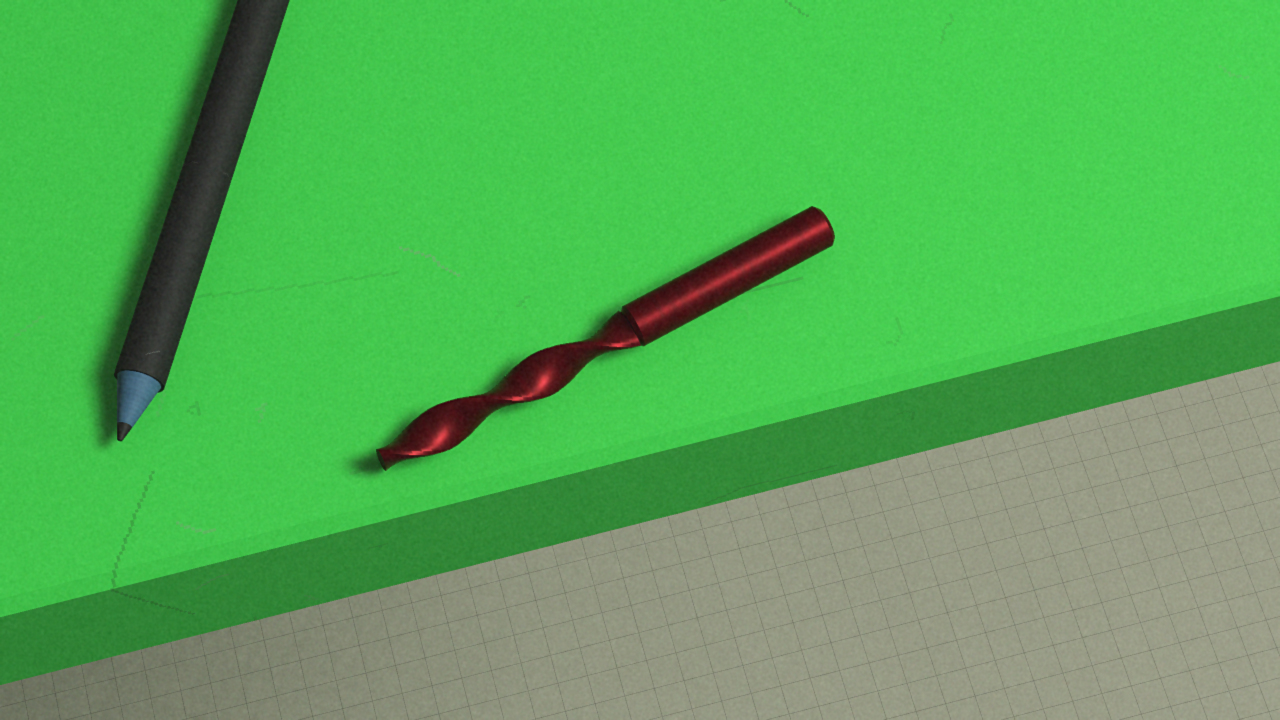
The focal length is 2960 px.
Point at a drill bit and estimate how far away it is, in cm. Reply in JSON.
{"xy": [621, 332], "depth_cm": 45.0}
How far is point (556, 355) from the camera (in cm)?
44.7
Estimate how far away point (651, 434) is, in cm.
44.8
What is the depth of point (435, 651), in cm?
127.3
